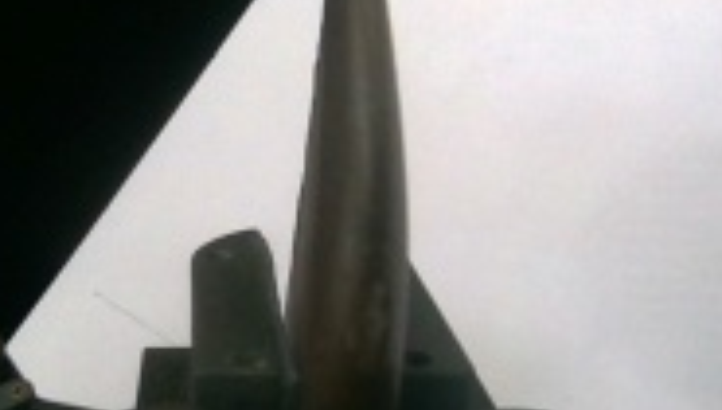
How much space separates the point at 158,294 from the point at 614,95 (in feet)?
0.803

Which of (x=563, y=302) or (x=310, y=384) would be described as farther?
(x=563, y=302)

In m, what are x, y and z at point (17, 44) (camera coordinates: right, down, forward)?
(-0.467, -0.220, 1.113)

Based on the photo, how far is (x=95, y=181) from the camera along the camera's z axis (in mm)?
1229

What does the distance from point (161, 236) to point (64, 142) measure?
77.4 cm

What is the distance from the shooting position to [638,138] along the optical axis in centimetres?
34.0

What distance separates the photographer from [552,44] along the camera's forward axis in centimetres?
39.5

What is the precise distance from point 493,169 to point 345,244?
30.2cm

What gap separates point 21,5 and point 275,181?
32.23 inches

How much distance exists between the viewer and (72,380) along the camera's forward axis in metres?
0.449

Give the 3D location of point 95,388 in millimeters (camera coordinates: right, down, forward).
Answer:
(-141, 98, 433)

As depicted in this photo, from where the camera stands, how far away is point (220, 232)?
45.3cm

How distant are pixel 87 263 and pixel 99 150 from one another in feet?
2.492

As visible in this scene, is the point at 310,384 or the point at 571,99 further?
the point at 571,99

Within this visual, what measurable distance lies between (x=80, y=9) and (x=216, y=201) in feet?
2.690

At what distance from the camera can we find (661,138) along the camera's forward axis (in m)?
0.334

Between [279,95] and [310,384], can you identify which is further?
[279,95]

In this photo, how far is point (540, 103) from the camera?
0.378m

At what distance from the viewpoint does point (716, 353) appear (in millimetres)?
275

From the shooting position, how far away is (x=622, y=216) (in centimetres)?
32.2

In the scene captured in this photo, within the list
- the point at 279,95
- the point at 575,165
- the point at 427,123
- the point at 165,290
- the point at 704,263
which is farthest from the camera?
the point at 279,95

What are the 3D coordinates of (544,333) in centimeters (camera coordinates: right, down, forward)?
(6.3, 4.6, 31.1)

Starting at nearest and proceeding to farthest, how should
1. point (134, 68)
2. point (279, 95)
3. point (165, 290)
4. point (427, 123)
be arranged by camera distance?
point (427, 123) → point (165, 290) → point (279, 95) → point (134, 68)
